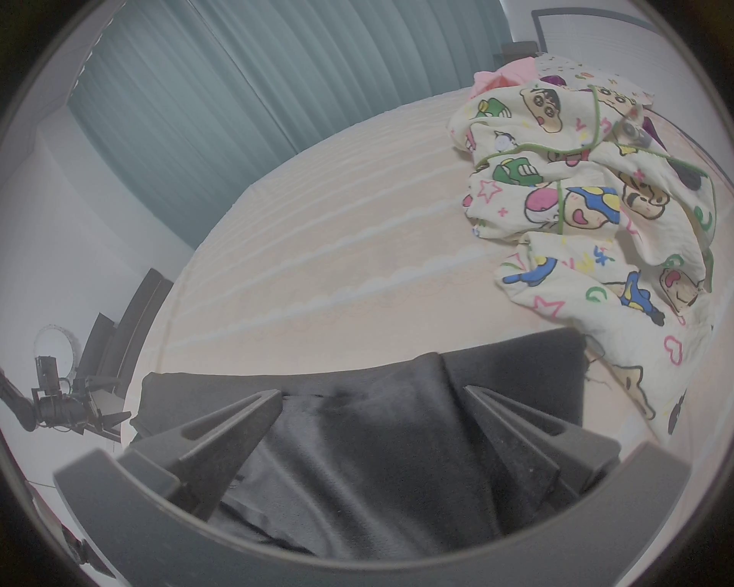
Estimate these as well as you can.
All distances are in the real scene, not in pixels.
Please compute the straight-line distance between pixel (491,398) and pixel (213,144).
1922 mm
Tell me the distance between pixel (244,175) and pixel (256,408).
1807 mm
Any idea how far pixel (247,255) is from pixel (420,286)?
330 mm
